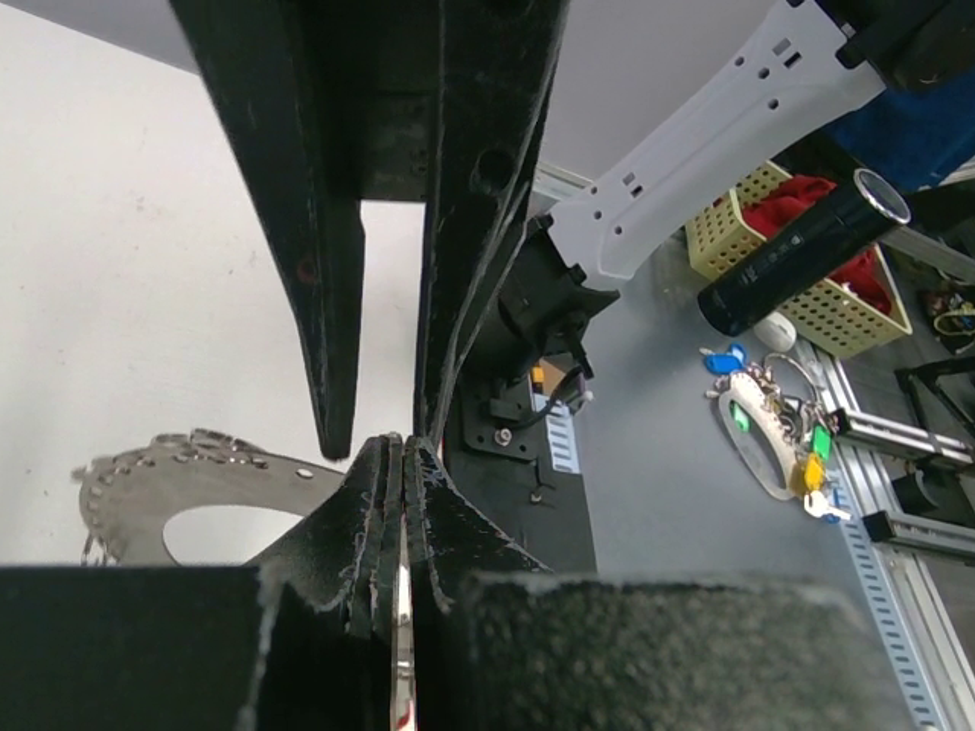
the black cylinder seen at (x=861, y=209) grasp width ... 6 centimetres
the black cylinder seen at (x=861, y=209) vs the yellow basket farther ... the yellow basket
